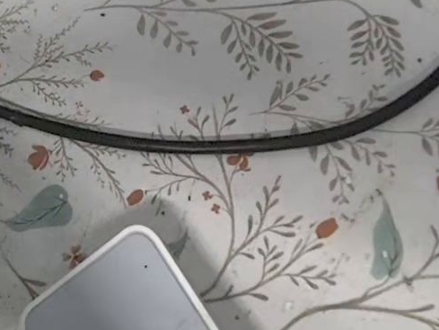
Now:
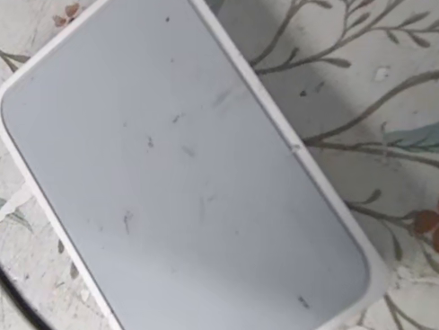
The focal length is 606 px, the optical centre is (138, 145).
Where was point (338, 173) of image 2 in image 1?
out of view
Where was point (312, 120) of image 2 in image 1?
out of view
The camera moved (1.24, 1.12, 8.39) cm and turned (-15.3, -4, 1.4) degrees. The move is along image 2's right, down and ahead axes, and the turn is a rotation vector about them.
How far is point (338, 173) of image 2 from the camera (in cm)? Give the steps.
Match in image 1: out of view, so can't triangulate
Depth by eye ≈ 17.2 cm
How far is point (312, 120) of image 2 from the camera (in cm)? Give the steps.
Match in image 1: out of view, so can't triangulate
Depth by eye ≈ 17.5 cm
